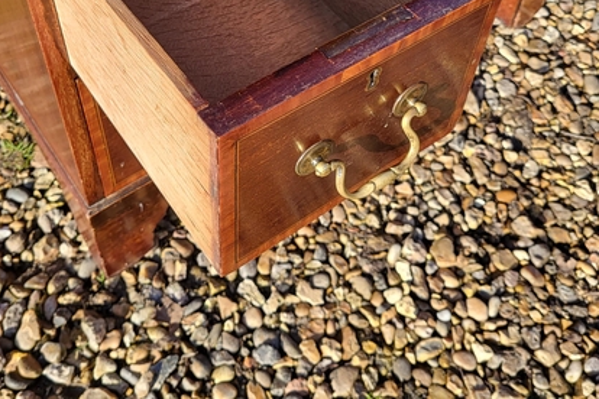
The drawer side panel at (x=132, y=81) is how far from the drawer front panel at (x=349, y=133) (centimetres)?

around 17.0cm

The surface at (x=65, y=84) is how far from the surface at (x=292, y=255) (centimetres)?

around 37.6cm

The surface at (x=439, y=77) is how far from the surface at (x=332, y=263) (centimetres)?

around 41.1cm

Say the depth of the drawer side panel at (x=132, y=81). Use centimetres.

around 95.2cm

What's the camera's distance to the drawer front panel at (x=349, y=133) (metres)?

around 0.957m

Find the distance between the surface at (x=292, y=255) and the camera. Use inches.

around 53.3in

